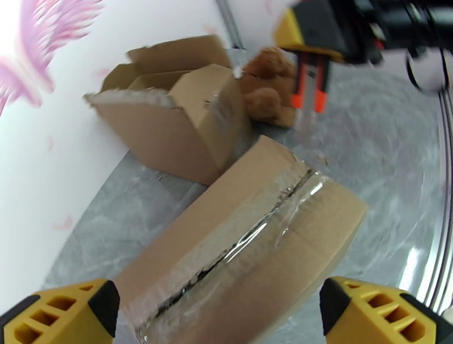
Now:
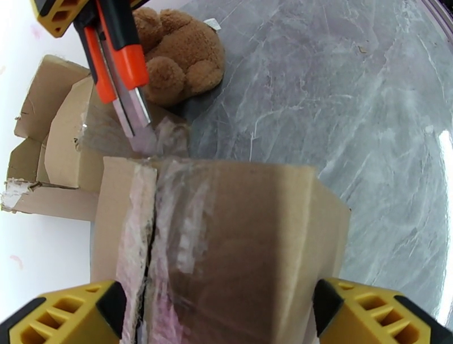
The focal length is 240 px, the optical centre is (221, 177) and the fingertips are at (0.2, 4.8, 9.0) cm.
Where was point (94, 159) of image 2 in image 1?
[211, 120]
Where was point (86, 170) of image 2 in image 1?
[205, 123]
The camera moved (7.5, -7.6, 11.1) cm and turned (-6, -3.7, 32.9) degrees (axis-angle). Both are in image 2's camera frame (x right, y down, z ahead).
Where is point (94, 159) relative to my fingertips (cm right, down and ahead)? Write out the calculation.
In image 1: (211, 120)
Lens distortion: too large to triangulate
Depth ~ 19.9 cm
Right of the camera ~ -11.8 cm
Down from the camera ~ -1.7 cm
Offset = (right, down, depth) - fingertips = (-11.8, -1.7, 19.9) - (0.2, 4.8, 9.0) = (-12.0, -6.5, 10.9) cm
Between the fingers? no
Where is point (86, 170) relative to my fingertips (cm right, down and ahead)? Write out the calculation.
In image 1: (205, 123)
Lens distortion: too large to triangulate
Depth ~ 18.8 cm
Right of the camera ~ -12.0 cm
Down from the camera ~ -0.6 cm
Offset = (right, down, depth) - fingertips = (-12.0, -0.6, 18.8) - (0.2, 4.8, 9.0) = (-12.2, -5.4, 9.8) cm
Between the fingers? no
